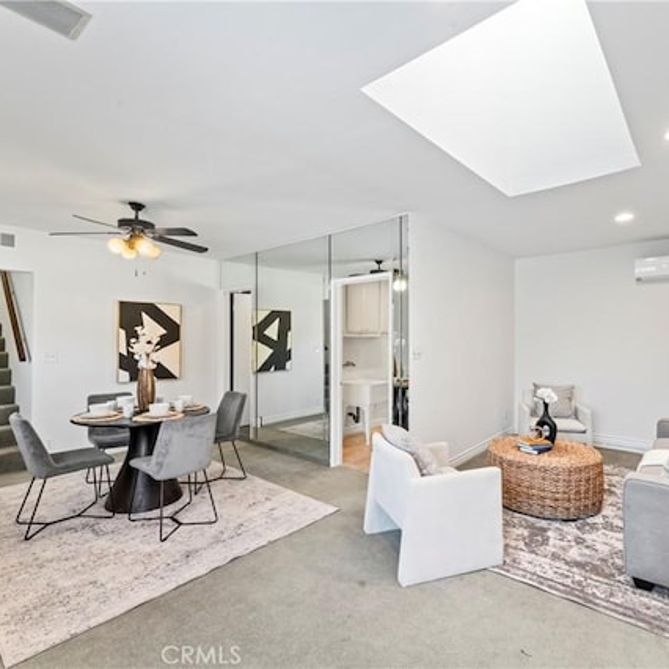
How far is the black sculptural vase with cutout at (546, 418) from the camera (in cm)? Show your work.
Edges: (541, 400), (555, 441)
Actual size ≈ 36.8 cm
Size in the image = √((555 - 541)² + (441 - 400)²) = 43 px
Focal length ≈ 420 px
Distance = focal length × actual size / size in the image = 420 × 36.8 / 43 = 359.4 cm
